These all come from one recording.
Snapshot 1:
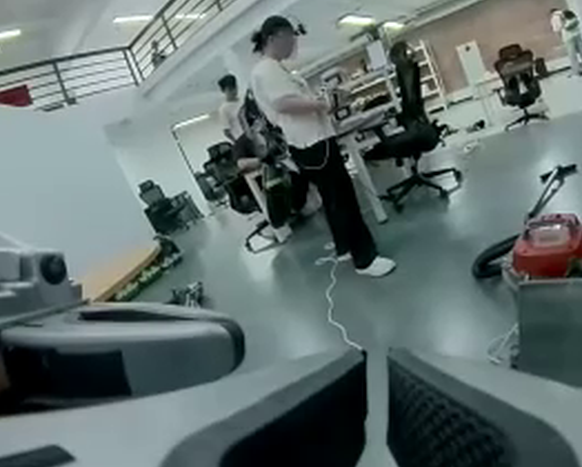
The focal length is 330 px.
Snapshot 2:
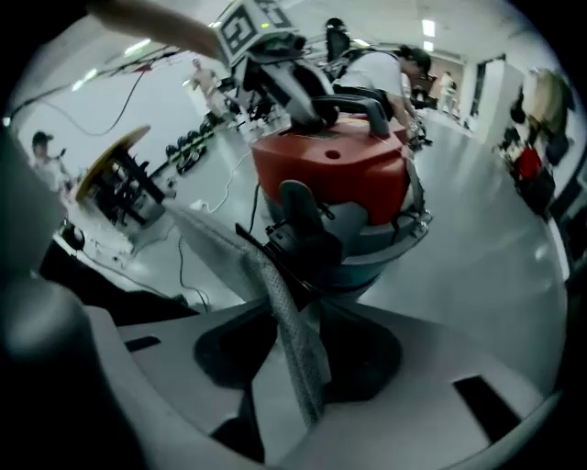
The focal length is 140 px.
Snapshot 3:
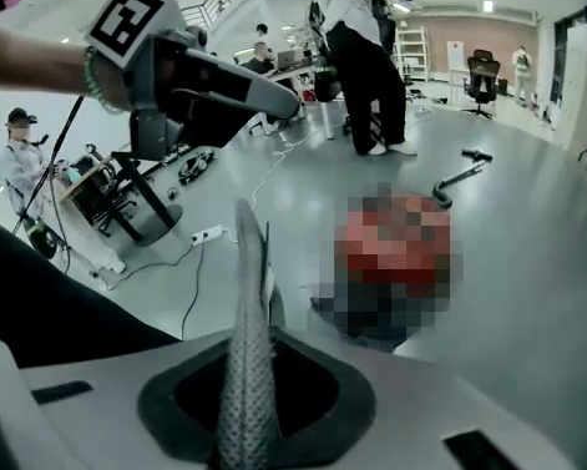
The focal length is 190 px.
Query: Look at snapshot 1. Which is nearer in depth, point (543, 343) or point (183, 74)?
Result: Point (543, 343).
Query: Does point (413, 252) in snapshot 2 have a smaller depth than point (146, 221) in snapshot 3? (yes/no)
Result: Yes.
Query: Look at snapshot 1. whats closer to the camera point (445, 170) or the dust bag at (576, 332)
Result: The dust bag at (576, 332).
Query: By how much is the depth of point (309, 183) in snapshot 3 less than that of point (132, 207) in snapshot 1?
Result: 303 centimetres.
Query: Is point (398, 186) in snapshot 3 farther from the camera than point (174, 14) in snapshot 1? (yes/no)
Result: No.
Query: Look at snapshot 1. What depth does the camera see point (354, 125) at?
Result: Approximately 240 centimetres.
